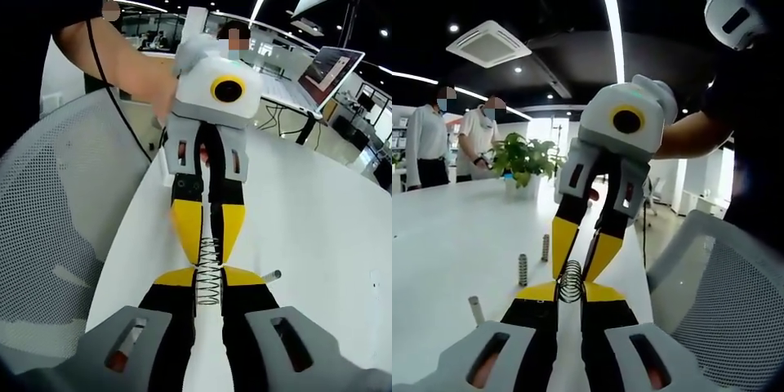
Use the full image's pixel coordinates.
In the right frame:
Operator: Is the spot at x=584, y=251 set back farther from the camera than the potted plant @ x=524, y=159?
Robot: No.
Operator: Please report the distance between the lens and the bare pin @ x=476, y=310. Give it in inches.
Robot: 4.8 in.
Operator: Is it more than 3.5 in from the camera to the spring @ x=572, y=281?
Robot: Yes.
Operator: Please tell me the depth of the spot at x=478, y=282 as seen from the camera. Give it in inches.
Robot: 8.4 in.
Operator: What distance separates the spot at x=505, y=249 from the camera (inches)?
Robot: 13.3 in.
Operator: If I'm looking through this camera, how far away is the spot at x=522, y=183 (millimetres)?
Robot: 761 mm.
